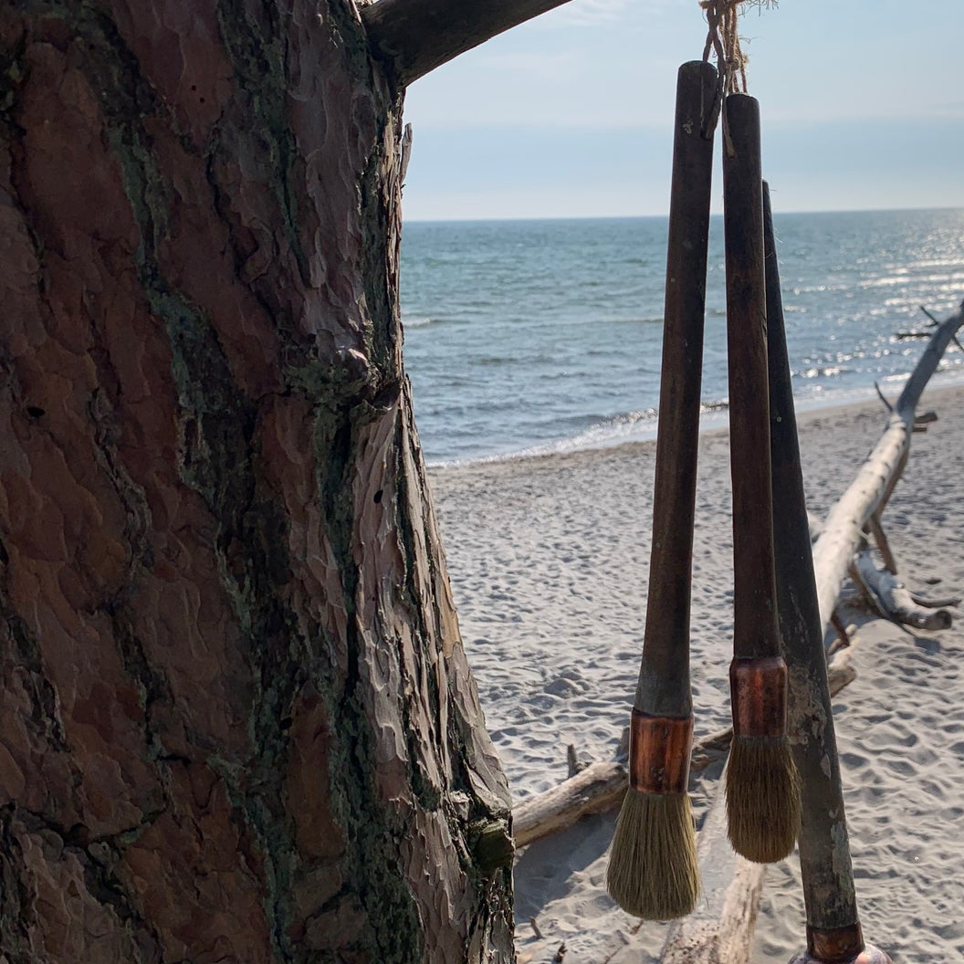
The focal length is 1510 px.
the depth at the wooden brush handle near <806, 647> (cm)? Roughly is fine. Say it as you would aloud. sixty centimetres
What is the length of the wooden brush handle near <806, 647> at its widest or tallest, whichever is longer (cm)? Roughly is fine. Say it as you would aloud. twenty-nine centimetres
